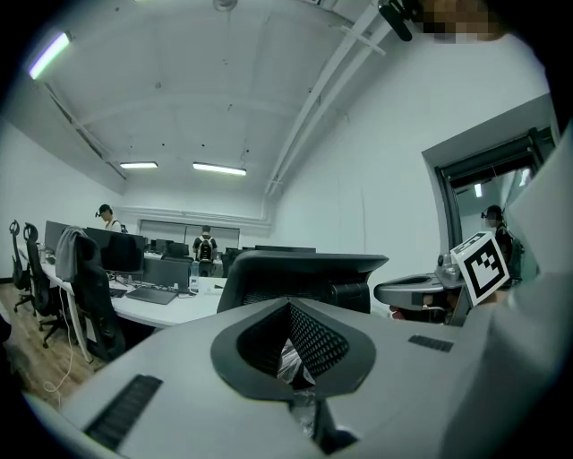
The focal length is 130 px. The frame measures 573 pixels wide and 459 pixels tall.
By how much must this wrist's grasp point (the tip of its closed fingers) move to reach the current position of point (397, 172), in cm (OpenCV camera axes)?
(79.2, -46.9, 66.5)

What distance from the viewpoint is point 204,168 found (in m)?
2.561

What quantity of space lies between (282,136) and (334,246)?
2.433 meters

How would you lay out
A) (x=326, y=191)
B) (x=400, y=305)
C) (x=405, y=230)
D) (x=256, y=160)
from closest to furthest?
1. (x=400, y=305)
2. (x=405, y=230)
3. (x=326, y=191)
4. (x=256, y=160)

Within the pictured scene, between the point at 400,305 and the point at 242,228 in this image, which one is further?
the point at 242,228

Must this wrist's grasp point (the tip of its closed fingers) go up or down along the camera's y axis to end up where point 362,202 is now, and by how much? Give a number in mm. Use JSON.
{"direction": "up", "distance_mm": 303}

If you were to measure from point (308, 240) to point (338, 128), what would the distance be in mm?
1623

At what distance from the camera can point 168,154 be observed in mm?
2656

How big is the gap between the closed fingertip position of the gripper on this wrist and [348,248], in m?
1.261

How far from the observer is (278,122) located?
211.6 centimetres

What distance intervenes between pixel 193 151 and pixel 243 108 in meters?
1.867

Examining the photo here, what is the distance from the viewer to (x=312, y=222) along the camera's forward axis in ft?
6.409

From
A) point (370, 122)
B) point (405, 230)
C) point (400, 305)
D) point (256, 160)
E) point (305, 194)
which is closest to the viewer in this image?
point (400, 305)

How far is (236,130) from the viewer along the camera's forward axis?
2.277 meters

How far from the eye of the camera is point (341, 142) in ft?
4.596

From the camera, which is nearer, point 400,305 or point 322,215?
point 400,305

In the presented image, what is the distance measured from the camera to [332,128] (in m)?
1.576

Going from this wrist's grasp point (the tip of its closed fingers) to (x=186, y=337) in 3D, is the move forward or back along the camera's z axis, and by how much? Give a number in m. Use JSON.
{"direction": "back", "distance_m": 0.058}

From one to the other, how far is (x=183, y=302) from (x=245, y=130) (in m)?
2.953

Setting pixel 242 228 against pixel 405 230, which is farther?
pixel 242 228

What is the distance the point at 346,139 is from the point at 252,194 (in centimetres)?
368.1

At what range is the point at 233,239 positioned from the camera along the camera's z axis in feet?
13.584

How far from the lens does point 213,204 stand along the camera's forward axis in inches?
146.16

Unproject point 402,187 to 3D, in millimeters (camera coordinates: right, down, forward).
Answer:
(797, -290, 740)

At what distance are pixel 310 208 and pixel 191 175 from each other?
393.3 cm

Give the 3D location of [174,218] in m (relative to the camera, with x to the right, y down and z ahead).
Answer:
(-3.433, -0.359, 3.440)

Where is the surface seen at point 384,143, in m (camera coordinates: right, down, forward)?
(0.805, -0.708, 0.855)
